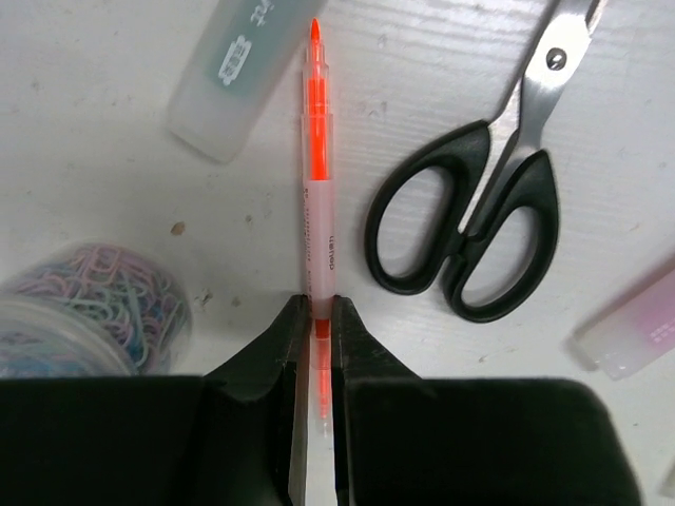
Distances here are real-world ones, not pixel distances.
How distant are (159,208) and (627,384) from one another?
0.630 ft

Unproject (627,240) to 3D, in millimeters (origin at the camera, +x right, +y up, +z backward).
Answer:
(102, 6, -145)

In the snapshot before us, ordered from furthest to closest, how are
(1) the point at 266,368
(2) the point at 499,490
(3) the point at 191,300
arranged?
(3) the point at 191,300, (1) the point at 266,368, (2) the point at 499,490

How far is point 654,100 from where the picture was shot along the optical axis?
0.424 ft

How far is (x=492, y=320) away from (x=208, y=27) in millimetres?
132

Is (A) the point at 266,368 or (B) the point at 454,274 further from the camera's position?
(B) the point at 454,274

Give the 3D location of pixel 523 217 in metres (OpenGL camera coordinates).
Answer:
(0.062, 0.014, -0.140)

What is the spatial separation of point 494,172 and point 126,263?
0.404 ft

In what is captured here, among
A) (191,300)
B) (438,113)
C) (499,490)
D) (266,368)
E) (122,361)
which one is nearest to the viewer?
(499,490)

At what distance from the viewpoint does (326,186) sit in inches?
5.13

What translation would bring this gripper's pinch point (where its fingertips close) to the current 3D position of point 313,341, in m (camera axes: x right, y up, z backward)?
(-0.004, -0.013, 0.001)

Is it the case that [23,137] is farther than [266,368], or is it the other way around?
[23,137]

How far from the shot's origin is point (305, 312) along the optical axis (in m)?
0.13

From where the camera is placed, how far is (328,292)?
143mm

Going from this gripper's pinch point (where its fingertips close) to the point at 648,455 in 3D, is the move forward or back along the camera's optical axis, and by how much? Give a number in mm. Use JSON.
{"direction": "forward", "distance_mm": 30}

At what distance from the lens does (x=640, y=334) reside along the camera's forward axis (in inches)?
5.84

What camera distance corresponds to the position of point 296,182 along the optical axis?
136 millimetres

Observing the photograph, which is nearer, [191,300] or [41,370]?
[41,370]

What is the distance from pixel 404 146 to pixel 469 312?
0.205 feet

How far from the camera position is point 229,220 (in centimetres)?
13.9

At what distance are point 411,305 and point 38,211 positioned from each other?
0.434ft

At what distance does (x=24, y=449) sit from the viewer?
0.03 m

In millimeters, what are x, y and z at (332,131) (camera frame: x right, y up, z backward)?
(-2, 40, -129)

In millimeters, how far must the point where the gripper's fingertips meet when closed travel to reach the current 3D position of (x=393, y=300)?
25

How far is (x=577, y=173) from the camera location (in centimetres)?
13.6

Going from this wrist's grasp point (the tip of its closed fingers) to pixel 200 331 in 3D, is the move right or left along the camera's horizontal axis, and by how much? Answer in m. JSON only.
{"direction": "left", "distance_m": 0.046}
